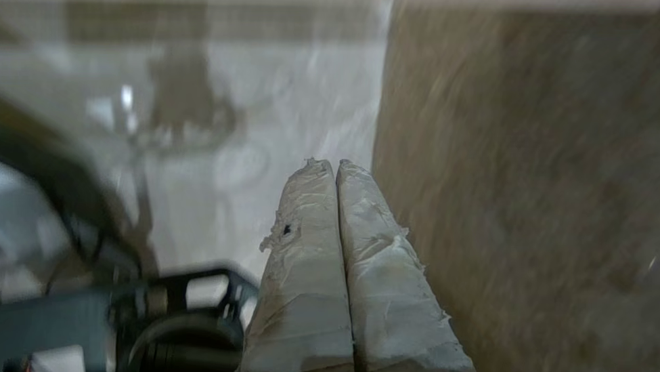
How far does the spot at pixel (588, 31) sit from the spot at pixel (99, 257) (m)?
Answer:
Approx. 0.522 metres.
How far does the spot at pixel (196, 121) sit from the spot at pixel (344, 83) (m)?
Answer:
Approx. 0.251 metres.
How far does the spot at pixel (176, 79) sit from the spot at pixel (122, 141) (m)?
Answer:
Approx. 0.122 metres.
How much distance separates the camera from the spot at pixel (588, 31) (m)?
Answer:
Approx. 0.389 metres.
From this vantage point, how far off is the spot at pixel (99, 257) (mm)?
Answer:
Approx. 459 millimetres.
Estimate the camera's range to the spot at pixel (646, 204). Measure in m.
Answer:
Approx. 0.356 metres.
